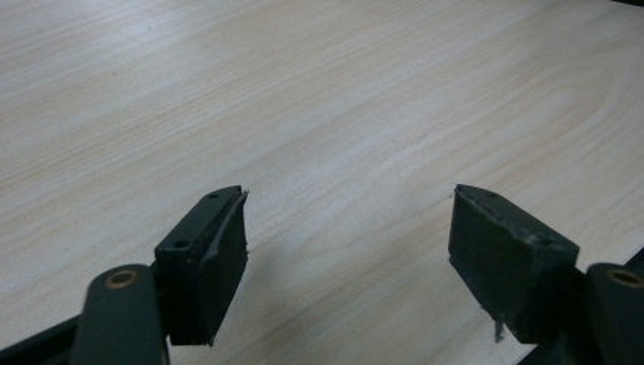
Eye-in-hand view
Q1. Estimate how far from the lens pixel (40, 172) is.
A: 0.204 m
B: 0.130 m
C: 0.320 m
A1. B

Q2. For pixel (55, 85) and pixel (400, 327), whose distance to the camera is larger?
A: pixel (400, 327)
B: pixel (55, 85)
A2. B

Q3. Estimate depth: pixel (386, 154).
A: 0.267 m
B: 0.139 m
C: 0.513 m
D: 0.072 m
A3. B

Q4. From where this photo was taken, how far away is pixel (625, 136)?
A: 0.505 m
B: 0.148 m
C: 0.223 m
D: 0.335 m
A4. B

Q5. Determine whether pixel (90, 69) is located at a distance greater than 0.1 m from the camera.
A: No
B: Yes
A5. B

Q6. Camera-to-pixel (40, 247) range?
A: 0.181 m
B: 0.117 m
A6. B

